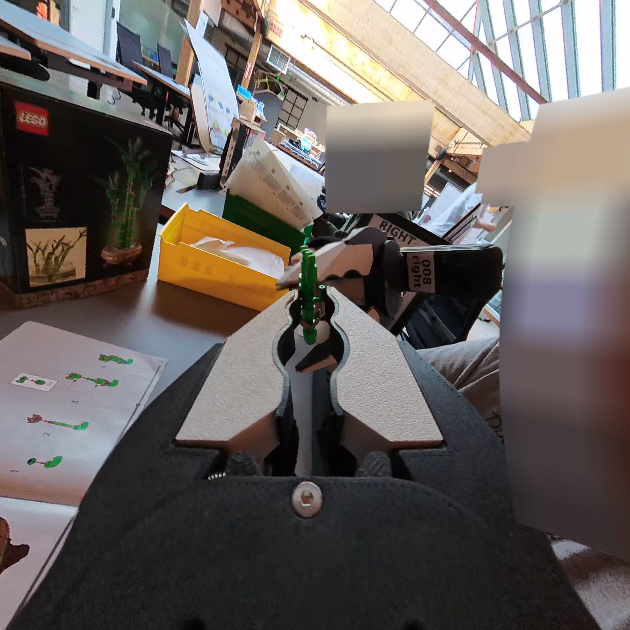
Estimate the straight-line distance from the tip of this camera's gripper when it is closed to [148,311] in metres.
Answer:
0.42

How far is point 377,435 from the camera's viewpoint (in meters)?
0.07

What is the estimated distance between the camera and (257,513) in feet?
0.16

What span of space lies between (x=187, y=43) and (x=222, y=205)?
6242 millimetres

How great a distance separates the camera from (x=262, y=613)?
3.8 cm

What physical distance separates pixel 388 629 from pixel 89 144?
46.2 centimetres

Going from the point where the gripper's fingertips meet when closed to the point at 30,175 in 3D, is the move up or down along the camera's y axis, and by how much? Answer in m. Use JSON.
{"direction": "up", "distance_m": 0.136}

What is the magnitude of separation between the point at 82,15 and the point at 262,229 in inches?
257.16

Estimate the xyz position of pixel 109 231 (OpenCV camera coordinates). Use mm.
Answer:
(-307, -124, 394)

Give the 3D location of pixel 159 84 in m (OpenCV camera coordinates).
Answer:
(-2.059, -3.061, 3.510)

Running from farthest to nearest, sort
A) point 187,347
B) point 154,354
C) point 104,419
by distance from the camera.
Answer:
point 187,347, point 154,354, point 104,419

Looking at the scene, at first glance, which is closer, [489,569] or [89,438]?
[489,569]

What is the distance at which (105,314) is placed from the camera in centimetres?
41.5

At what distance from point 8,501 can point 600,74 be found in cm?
798.9

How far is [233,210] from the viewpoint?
85.1 cm

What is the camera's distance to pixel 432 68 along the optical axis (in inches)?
189.97

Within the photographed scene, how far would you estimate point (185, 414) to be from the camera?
0.231 ft

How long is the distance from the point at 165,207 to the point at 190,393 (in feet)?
2.79

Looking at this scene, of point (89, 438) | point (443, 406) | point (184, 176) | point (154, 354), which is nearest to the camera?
point (443, 406)

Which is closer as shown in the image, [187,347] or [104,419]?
[104,419]

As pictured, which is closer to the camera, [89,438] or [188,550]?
[188,550]

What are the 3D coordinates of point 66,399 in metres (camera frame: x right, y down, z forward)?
(-0.286, 0.097, 0.303)

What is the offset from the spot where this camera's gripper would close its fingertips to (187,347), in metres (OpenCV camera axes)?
(-0.212, 0.069, 0.289)

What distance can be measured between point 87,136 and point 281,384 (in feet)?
1.34

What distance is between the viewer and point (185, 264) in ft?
1.69

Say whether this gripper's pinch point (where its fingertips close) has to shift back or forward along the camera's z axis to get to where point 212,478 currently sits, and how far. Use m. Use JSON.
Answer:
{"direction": "back", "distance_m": 0.098}

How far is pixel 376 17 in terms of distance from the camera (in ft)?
14.87
